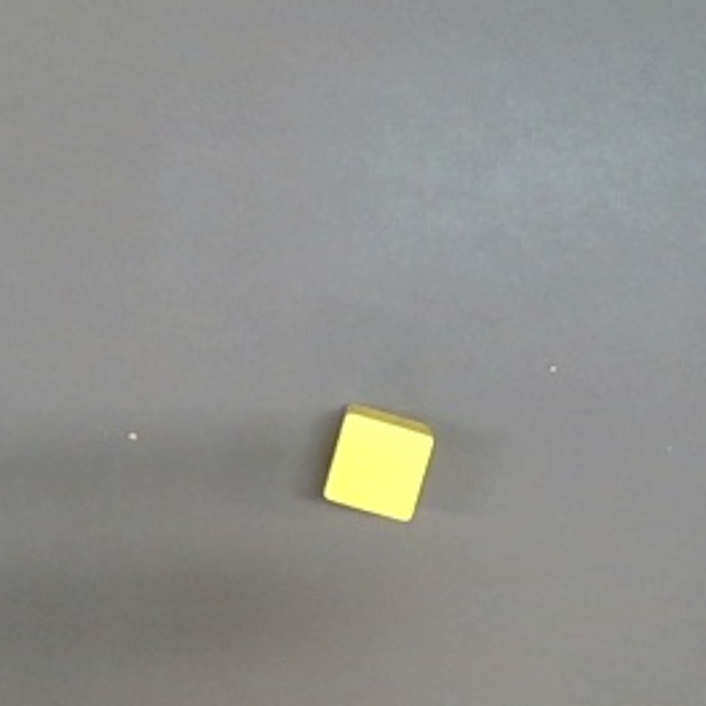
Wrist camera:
Is the breadth of the block smaller than 3 centimetres? Reply YES or NO.

NO

